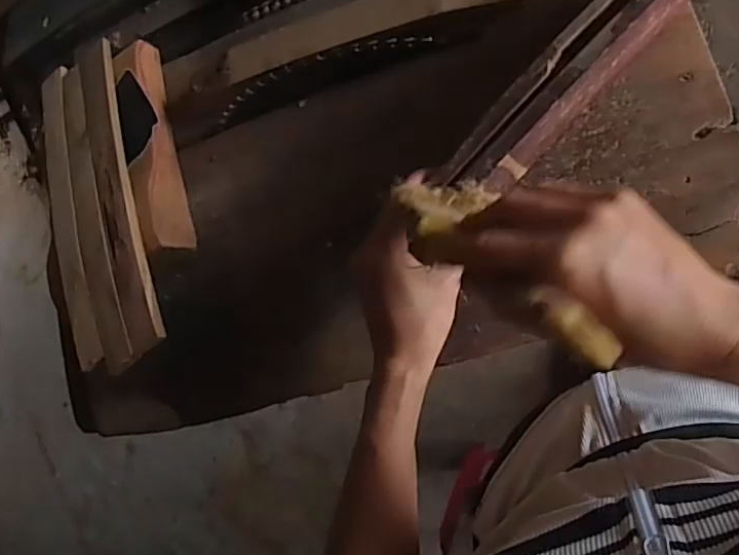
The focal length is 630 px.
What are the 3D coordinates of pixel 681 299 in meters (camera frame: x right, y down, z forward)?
(0.136, 0.011, 0.253)

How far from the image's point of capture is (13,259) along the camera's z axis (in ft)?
6.519

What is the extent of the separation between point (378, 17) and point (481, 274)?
27.9cm

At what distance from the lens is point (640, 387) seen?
1.279ft

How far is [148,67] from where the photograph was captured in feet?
1.933

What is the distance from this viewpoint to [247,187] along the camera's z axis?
57.0cm

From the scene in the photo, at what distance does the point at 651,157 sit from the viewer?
439 mm

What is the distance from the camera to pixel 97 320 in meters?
0.529

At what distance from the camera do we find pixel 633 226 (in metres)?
0.260

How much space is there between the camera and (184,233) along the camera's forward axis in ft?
1.864

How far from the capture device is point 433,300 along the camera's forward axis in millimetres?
424

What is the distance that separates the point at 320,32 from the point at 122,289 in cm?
27.0

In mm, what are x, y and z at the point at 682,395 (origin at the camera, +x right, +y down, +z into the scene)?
(196, 79, 364)

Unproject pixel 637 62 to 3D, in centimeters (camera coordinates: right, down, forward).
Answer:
(20.6, -17.2, 44.6)
